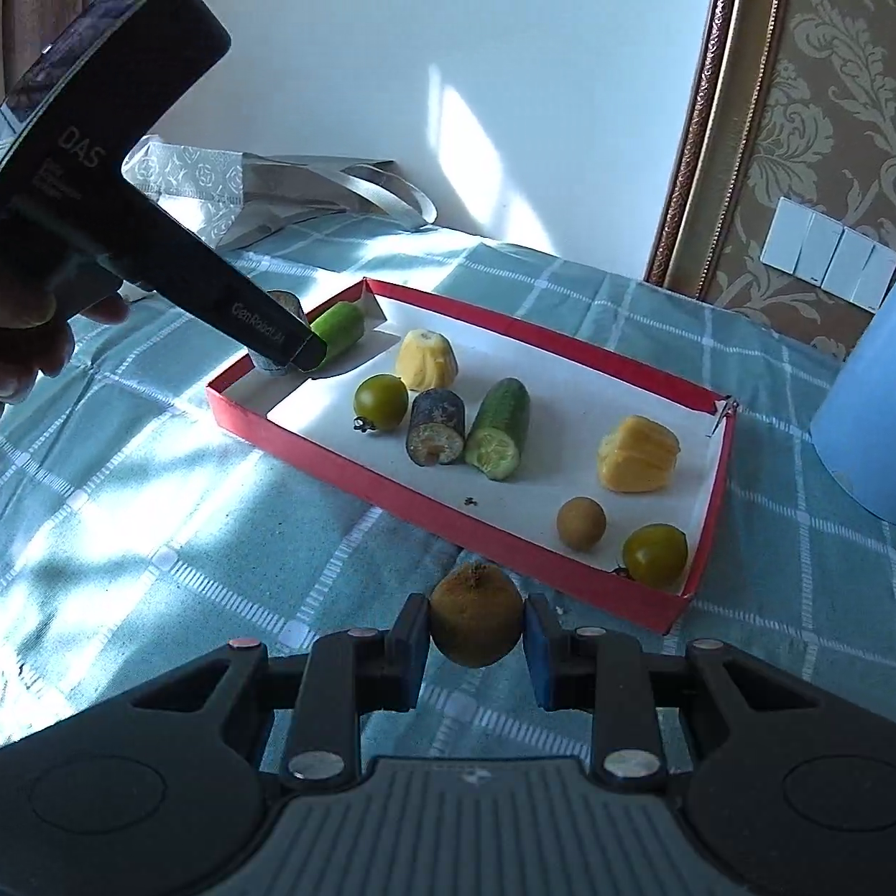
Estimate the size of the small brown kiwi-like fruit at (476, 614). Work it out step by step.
Physical size ≈ 2.6 cm
Opposite edges: (438, 650), (512, 582)
Apparent size = √((512 − 438)² + (650 − 582)²) = 100 px
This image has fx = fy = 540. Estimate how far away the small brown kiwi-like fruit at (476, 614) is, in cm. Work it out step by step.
Depth = focal length × physical size ÷ apparent size = 540 × 2.6 ÷ 100 = 14.0 cm
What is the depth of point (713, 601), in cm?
28.0
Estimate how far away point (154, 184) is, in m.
0.496
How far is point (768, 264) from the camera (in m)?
0.544
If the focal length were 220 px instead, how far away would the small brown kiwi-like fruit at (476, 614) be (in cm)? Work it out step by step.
Depth = focal length × physical size ÷ apparent size = 220 × 2.6 ÷ 100 = 5.7 cm
